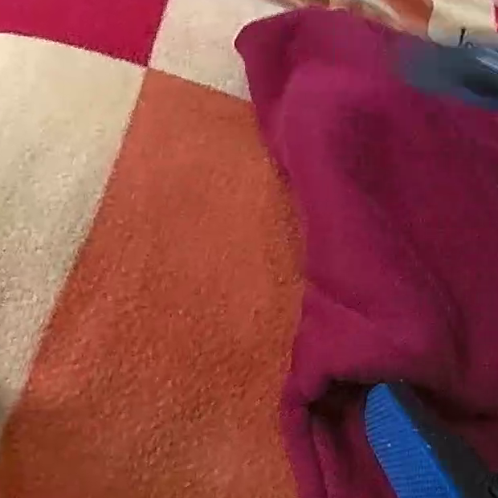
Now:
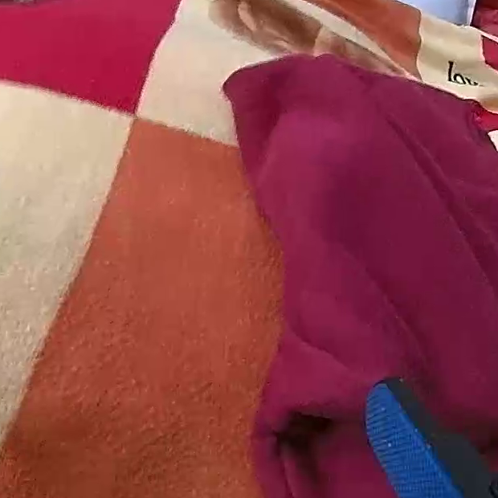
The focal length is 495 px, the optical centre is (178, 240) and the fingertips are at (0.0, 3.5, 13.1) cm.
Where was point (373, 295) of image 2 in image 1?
[403, 254]
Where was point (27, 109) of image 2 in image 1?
[32, 62]
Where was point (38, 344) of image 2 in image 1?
[46, 315]
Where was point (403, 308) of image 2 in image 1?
[435, 269]
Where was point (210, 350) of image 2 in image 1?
[231, 316]
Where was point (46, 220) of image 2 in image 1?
[53, 177]
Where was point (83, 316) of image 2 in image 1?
[94, 282]
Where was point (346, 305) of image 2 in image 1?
[376, 265]
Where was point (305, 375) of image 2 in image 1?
[338, 339]
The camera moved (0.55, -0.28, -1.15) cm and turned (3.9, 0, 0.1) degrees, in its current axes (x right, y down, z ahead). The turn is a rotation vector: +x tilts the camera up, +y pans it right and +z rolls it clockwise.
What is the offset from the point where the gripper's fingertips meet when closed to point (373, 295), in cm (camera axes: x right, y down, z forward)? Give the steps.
Match in image 1: (403, 254)
Lens distortion: too large to triangulate
Depth ≈ 14.6 cm
Right of the camera ≈ 6.1 cm
Down from the camera ≈ 1.7 cm
From the fingertips = (right, down, depth) - fingertips = (6.1, 1.7, 14.6) - (0.0, 3.5, 13.1) = (6.1, -1.8, 1.5) cm
If I closed now, would that point be between the fingertips? no
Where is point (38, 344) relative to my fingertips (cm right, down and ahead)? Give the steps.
Match in image 1: (46, 315)
Lens distortion: small
With the camera's turn undone = (46, 315) rotated by (-3.9, 0, -0.1) degrees = (44, 350)
Shift in x = 44 - 38 = 6 px, too small to triangulate
Depth ≈ 13.5 cm
Right of the camera ≈ -4.0 cm
Down from the camera ≈ 2.9 cm
From the fingertips = (right, down, depth) - fingertips = (-4.0, 2.9, 13.5) - (0.0, 3.5, 13.1) = (-4.0, -0.6, 0.4) cm
If I closed now, would that point be between the fingertips? maybe
